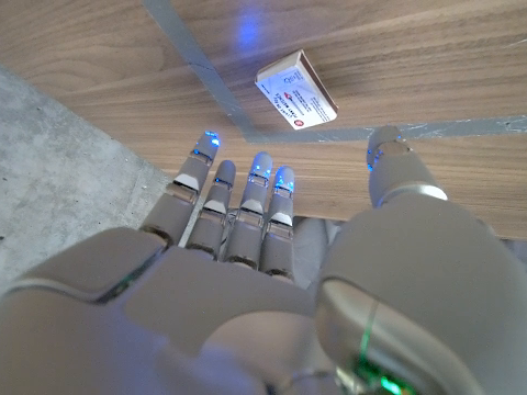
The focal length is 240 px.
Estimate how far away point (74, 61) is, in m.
0.215
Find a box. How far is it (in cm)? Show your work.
Pixel: (288, 82)
Edges: (276, 61), (314, 124)
Apparent span = sqrt((314 - 276)^2 + (124 - 61)^2) = 74 px
True span ≈ 5.3 cm
Depth = focal length * true span / apparent span = 240 * 5.3 / 74 = 17.2 cm
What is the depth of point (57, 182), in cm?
30.2
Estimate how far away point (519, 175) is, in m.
0.214
